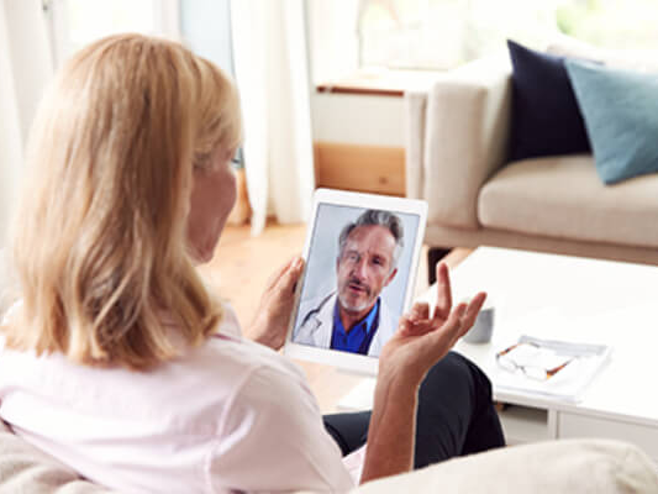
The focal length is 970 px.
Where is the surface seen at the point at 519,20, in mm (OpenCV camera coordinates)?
(840, -1001, 4253)

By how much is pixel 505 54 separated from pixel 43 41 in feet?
5.37

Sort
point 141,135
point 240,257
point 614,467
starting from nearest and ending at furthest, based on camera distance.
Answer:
point 614,467
point 141,135
point 240,257

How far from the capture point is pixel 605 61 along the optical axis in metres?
3.29

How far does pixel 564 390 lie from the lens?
68.2 inches

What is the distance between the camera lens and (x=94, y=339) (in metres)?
0.83

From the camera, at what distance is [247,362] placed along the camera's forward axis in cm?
85

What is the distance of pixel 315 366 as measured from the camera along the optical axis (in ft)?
8.78

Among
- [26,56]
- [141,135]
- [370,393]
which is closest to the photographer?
[141,135]

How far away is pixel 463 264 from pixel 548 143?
938mm

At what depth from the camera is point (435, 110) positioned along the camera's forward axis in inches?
122

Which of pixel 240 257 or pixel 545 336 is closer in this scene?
pixel 545 336

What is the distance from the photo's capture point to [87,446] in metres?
0.89

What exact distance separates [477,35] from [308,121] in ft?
3.06

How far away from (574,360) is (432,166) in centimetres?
140

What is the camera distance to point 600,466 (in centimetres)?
53

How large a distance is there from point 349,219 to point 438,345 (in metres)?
0.44

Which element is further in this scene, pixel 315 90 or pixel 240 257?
pixel 315 90

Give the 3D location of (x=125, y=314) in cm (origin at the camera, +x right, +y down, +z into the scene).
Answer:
(-17, 6, 83)

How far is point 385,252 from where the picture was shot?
1496 mm

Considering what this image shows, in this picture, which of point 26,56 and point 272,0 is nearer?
point 26,56

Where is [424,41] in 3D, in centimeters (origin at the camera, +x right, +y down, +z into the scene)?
(44, -95, 445)

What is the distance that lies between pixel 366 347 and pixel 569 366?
1.80 feet
